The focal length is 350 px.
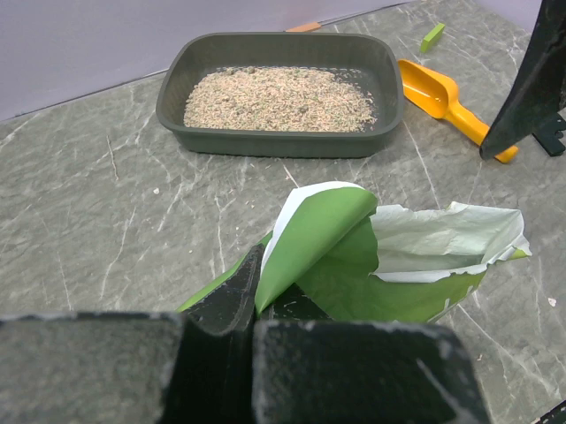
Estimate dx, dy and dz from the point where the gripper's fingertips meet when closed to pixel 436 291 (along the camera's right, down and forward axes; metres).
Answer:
(0.078, 0.018, 0.010)

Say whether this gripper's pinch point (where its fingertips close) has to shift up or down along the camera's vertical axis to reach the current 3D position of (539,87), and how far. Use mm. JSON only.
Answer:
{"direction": "up", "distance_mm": 101}

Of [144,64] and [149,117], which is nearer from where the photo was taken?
[149,117]

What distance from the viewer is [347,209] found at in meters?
0.102

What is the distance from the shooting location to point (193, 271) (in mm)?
415

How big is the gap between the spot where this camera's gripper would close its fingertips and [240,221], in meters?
0.308

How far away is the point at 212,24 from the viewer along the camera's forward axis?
67.1 cm

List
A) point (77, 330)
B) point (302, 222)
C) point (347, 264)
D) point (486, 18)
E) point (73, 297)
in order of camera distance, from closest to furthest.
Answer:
point (77, 330) → point (302, 222) → point (347, 264) → point (73, 297) → point (486, 18)

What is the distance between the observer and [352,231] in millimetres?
124

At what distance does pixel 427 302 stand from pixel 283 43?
0.564 meters

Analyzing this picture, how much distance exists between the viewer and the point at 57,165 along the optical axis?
52.2cm

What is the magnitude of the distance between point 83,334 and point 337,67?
66.4cm

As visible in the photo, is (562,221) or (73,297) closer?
(73,297)

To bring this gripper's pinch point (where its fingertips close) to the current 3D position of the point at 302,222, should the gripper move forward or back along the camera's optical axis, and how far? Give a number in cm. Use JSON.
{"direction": "back", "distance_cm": 4.9}

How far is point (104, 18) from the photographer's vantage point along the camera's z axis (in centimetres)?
57.8

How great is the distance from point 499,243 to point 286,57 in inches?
21.21

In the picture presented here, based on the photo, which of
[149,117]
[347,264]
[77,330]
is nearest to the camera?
[77,330]

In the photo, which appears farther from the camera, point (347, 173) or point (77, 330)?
point (347, 173)

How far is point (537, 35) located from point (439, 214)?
0.457 ft

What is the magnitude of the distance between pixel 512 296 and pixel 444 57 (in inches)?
18.64

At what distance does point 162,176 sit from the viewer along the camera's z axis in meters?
0.503

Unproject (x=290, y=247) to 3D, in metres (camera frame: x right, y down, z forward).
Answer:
(0.002, 0.009, 0.097)

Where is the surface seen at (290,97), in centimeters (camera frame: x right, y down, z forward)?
(1.4, -19.3, 57.2)

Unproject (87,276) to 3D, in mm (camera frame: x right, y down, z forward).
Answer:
(-236, 75, 416)

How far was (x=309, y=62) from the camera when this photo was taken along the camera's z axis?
2.050 feet

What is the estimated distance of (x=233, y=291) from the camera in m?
0.095

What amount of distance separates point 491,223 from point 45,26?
684mm
